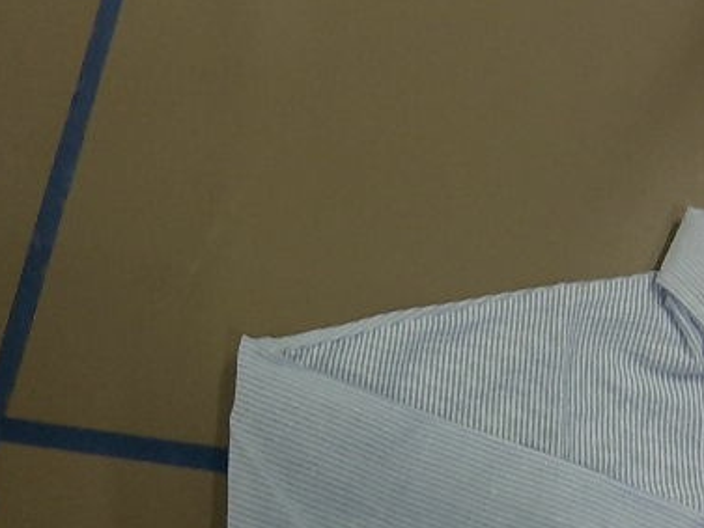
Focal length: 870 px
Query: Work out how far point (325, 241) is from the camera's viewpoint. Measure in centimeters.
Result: 39.9 centimetres.
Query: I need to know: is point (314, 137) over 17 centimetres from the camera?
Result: Yes.
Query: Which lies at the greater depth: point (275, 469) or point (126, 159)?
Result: Point (126, 159).
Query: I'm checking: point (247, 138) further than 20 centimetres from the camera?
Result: Yes.
